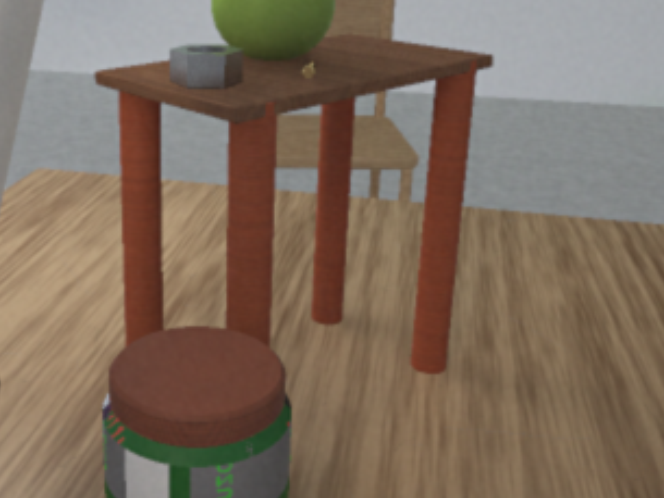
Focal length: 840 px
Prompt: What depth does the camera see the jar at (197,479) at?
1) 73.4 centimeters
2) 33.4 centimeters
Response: 2) 33.4 centimeters

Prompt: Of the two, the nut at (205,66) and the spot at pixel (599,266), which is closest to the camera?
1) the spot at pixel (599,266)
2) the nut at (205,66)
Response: 2) the nut at (205,66)

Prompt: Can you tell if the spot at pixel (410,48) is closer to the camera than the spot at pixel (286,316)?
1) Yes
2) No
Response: 1) Yes

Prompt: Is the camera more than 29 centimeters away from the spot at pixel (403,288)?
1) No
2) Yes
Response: 2) Yes

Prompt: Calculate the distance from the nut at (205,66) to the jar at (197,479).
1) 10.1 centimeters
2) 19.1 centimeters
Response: 2) 19.1 centimeters

